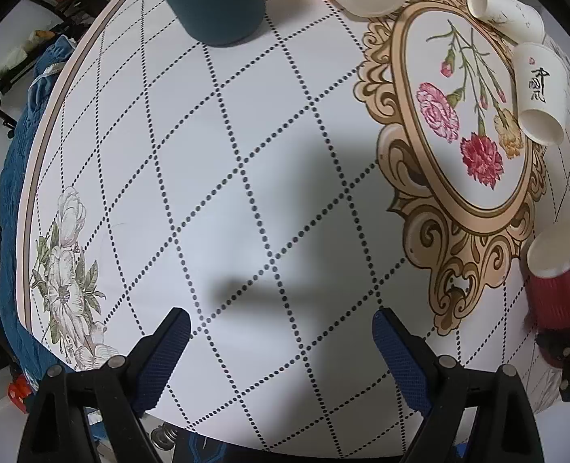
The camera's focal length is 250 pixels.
Prompt: Give the depth of the patterned tablecloth located at (237, 208) relative to the camera. Roughly is fine.
Response: 149 mm.

Prompt: The patterned tablecloth located at (237, 208) and the spot at (422, 367): distance? Roughly is fine.
Response: 128 mm.

Prompt: Depth of the spot at (387, 211) from the viewer? Roughly is fine.
Response: 144 mm.

Prompt: So how far away from us is the spot at (88, 184) in this picture? Roughly is fine.
Response: 156 mm.

Prompt: How distant is the spot at (258, 380) from the spot at (261, 267)? Roughly is fine.
Response: 81 mm.

Prompt: Give me the depth of the spot at (241, 106). Roughly is fine.
Response: 149 mm.

Prompt: Tell me how far into the scene the spot at (258, 380) sits, measured from the camera. Roughly is fine.
Response: 148 mm.

Prompt: how far apart the spot at (88, 184) and the spot at (387, 211)
Roughly is fine.
Response: 230 mm.

